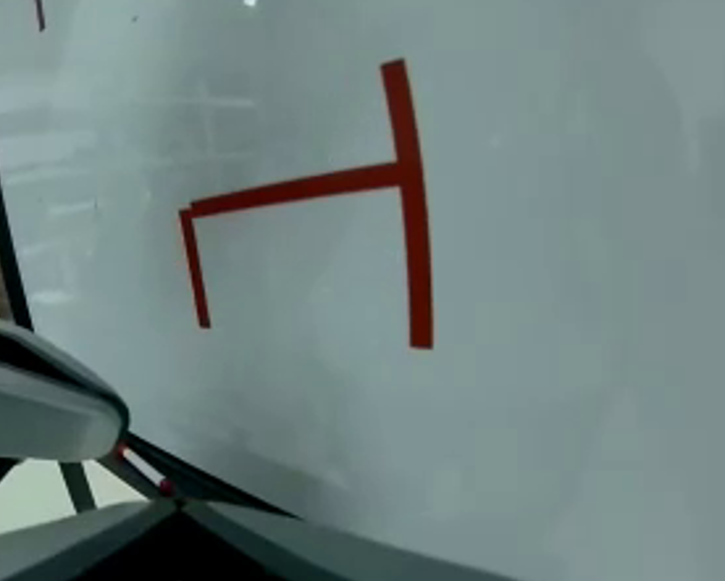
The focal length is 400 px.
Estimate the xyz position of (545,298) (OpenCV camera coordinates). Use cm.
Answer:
(7.2, 0.3, 16.5)

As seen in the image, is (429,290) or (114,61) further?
(114,61)

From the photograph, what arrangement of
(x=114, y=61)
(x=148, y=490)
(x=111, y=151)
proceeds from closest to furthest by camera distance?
(x=114, y=61), (x=111, y=151), (x=148, y=490)

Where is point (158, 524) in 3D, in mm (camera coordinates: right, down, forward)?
(-47, 62, 83)

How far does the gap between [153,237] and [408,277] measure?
0.177 meters

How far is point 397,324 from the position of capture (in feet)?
0.632

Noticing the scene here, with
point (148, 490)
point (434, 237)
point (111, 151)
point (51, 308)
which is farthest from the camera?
point (51, 308)

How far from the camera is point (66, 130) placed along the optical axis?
26.2cm

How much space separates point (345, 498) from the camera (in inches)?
9.13

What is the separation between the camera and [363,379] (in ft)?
0.682

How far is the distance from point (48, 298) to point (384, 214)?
400 millimetres

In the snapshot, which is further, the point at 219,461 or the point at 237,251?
the point at 219,461

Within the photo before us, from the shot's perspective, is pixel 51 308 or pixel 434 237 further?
pixel 51 308

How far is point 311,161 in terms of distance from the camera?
0.189 m

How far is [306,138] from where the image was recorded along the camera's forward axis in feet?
0.609

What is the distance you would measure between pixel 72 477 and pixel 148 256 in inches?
19.66

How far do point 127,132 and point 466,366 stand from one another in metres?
0.254

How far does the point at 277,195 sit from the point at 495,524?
198 millimetres

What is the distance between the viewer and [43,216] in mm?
316

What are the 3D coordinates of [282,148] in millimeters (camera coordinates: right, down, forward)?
(-36, -71, 192)

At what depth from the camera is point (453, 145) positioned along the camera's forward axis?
6.42 inches

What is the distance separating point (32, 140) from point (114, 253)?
0.179m

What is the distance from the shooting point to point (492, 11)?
0.142 meters
